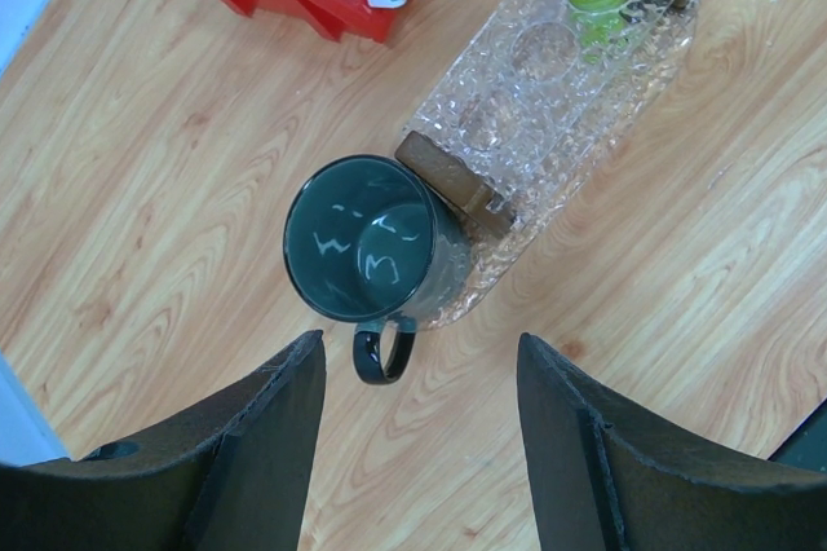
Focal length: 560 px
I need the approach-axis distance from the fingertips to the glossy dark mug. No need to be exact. Close to 0.17 m.
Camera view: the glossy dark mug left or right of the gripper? Left for the glossy dark mug.
